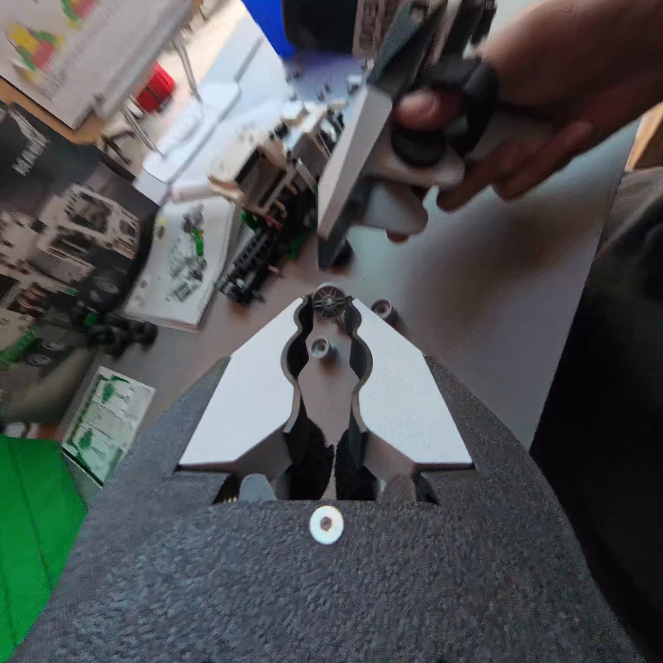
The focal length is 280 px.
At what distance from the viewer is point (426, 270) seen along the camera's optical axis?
223 millimetres

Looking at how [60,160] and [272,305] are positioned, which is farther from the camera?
[60,160]

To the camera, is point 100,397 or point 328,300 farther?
point 100,397

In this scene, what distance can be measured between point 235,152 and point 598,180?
0.278 m

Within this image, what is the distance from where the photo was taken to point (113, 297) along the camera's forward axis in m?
0.415

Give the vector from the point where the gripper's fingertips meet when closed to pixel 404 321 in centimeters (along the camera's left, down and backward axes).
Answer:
(-5.7, 0.6, -6.4)

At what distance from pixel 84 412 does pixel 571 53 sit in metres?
0.560

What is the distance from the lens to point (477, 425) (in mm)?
72

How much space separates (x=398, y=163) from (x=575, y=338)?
154mm

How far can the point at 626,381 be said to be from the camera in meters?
0.148

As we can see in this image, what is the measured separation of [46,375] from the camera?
36.9 cm

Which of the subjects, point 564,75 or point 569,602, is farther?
point 564,75

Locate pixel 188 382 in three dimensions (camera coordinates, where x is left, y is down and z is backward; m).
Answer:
(0.157, 0.055, -0.305)

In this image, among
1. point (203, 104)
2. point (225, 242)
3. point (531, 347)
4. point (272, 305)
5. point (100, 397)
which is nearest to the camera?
point (531, 347)

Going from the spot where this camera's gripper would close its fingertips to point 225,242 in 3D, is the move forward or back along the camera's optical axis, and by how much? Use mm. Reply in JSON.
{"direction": "forward", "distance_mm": 190}

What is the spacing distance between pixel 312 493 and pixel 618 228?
0.353 m

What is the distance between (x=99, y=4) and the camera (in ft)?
1.208

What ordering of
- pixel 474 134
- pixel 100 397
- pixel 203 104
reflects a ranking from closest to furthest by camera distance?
pixel 474 134 < pixel 100 397 < pixel 203 104

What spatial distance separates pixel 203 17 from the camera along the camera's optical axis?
360.0cm

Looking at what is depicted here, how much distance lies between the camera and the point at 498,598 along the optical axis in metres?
0.042

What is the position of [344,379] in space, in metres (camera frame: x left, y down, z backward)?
(-0.010, 0.038, -0.223)

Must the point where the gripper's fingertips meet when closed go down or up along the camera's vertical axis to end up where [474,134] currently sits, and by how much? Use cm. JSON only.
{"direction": "up", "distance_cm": 8.5}

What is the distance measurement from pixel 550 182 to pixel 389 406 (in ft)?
0.750

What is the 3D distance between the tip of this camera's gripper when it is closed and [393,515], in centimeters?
11.3

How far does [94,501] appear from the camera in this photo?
30.7 cm

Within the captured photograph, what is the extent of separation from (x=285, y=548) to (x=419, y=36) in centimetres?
18.4

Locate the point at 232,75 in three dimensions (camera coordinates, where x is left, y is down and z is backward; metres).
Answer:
(0.194, -0.501, -0.545)
